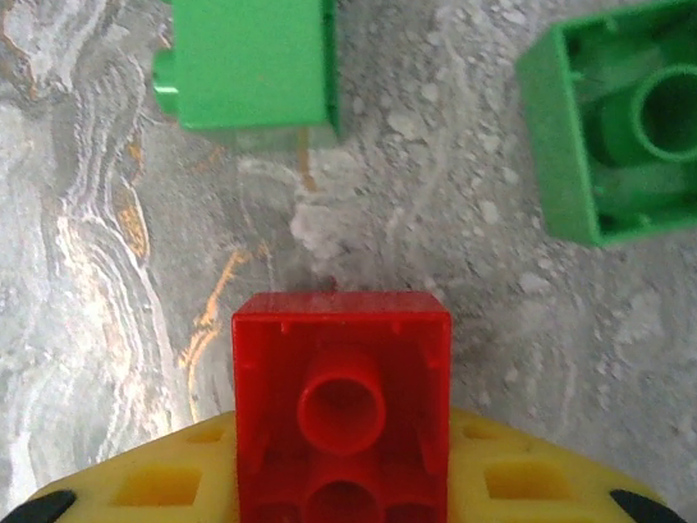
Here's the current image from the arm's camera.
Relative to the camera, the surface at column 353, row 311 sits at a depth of 0.072 m.
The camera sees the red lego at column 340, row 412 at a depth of 0.075 m.
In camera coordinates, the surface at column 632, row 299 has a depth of 0.094 m.
